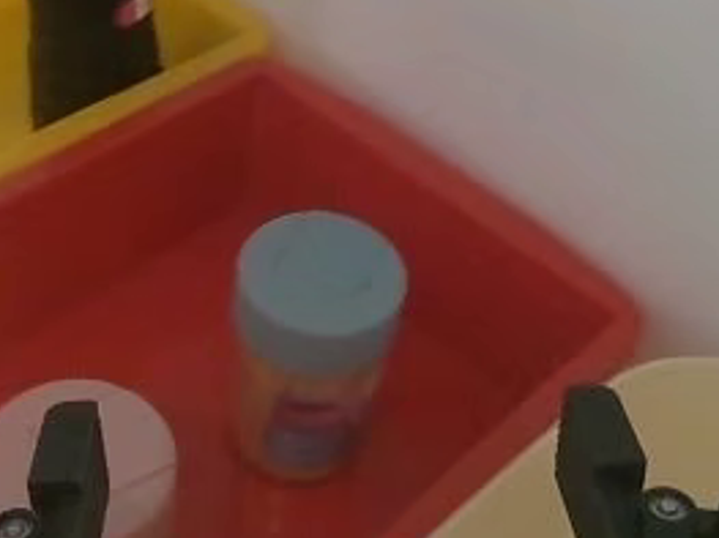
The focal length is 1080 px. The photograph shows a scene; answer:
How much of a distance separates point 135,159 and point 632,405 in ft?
0.603

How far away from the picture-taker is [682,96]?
0.319 meters

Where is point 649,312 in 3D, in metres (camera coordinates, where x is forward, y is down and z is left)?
(0.362, 0.014, -0.095)

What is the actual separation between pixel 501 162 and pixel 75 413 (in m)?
0.236

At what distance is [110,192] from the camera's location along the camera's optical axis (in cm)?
37.2

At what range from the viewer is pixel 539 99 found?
0.356m

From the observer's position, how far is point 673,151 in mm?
331

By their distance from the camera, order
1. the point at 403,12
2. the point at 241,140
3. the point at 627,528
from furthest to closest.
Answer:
the point at 241,140, the point at 403,12, the point at 627,528

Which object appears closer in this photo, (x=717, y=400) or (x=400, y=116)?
(x=717, y=400)

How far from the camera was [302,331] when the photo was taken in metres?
0.299

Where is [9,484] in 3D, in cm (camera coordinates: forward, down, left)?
(25.0, 5.1, 8.2)

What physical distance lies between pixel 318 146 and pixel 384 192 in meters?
0.032

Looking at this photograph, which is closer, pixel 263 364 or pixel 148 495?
pixel 148 495

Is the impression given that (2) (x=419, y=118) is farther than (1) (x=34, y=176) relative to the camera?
Yes

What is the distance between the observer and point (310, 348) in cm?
30.3

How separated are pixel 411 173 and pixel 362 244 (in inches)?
2.39

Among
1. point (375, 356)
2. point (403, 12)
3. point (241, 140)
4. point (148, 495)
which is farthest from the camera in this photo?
point (241, 140)

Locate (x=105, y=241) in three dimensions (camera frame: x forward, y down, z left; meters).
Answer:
(0.385, -0.010, 0.092)

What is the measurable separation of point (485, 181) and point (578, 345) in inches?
2.75

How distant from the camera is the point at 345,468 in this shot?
36.1cm

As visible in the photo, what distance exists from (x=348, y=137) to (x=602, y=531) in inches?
9.60

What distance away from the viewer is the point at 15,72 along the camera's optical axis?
1.592 ft

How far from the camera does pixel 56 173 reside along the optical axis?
34.7cm
